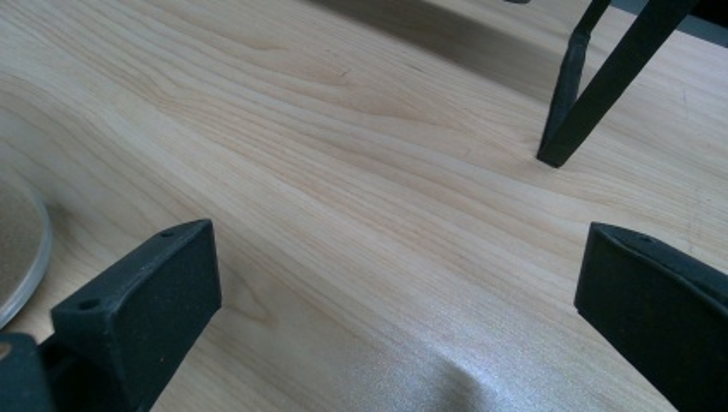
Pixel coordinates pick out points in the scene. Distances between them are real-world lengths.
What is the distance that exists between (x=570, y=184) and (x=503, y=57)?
155 mm

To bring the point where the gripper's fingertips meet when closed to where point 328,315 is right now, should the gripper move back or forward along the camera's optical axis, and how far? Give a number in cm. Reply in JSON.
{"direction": "forward", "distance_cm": 5.5}

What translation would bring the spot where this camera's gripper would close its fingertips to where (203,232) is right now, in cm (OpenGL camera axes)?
(-4.6, 0.0, 2.5)

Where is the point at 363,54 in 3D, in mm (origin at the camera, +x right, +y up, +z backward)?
(0, 125, -306)

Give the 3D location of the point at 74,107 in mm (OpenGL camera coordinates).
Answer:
(-173, 59, -222)

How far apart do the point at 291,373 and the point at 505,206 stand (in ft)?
0.498

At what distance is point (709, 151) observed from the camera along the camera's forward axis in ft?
0.966

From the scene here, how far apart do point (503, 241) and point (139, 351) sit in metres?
0.185

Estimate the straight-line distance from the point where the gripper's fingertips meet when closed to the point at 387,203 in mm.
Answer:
100

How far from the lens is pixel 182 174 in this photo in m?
0.204

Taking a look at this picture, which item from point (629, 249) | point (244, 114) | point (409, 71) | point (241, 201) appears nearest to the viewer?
point (629, 249)

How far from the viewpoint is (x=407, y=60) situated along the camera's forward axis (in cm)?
30.9

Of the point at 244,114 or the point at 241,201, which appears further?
the point at 244,114

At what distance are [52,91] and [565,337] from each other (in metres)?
0.320

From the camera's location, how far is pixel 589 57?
0.370m

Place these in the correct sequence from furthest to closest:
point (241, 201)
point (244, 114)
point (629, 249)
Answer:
1. point (244, 114)
2. point (241, 201)
3. point (629, 249)

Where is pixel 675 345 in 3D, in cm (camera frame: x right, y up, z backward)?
(5.8, -2.6, -6.9)

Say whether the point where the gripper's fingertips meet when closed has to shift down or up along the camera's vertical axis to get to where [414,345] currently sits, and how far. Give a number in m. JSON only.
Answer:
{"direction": "down", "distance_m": 0.055}

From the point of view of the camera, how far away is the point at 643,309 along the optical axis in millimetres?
76

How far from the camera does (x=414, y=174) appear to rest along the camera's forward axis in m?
0.229

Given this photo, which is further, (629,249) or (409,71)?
(409,71)

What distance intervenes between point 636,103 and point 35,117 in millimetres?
445

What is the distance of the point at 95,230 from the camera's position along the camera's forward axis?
17.6cm

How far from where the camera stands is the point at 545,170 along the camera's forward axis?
249mm

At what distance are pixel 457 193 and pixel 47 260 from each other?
0.671 ft

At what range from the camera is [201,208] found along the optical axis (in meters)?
0.192
